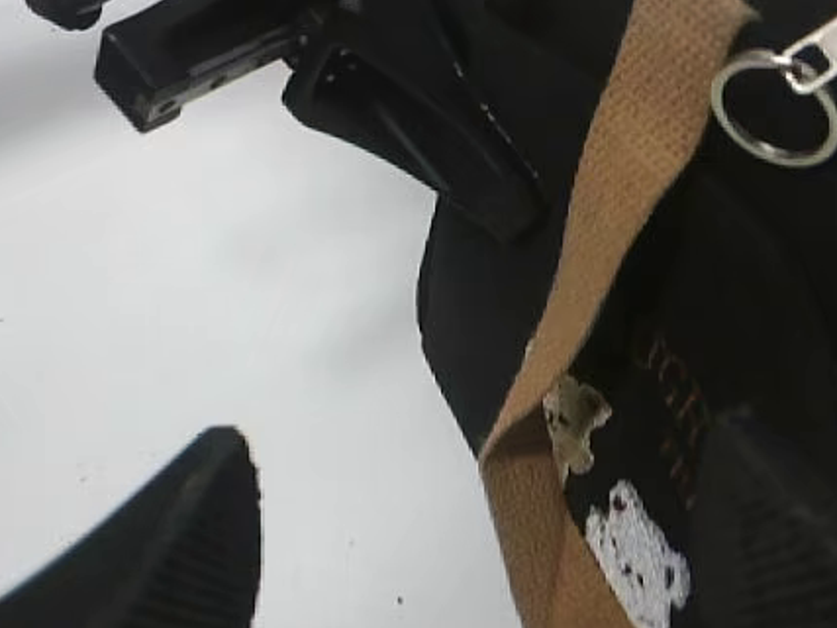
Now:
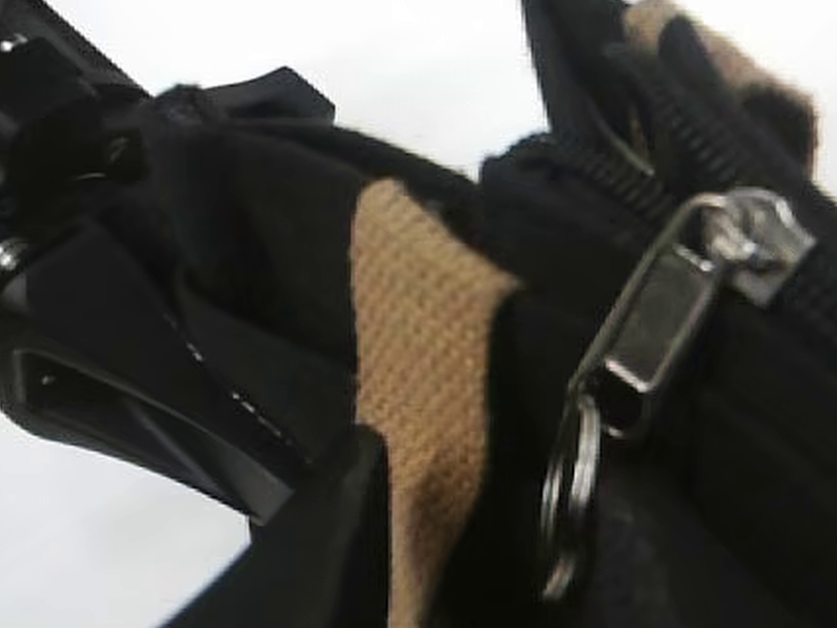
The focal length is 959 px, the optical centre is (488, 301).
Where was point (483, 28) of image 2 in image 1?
out of view
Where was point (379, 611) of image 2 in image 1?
on the gripper
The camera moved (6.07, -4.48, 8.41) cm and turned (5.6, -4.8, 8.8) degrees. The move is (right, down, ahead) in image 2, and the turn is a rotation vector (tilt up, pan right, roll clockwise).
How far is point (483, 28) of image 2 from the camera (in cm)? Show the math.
Same point in image 1: out of view, so can't triangulate
Depth ≈ 43.7 cm
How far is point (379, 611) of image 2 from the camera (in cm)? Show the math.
Same point in image 1: it moves with the camera, so can't triangulate
Depth ≈ 11.1 cm
